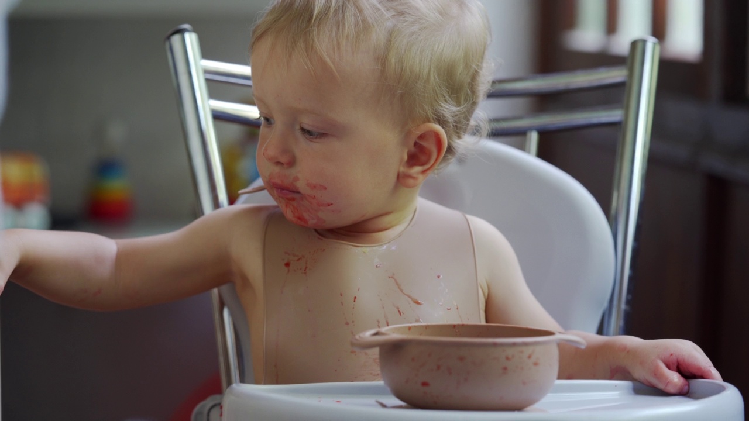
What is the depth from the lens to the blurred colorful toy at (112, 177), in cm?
337.3
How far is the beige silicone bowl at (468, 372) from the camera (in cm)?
115.0
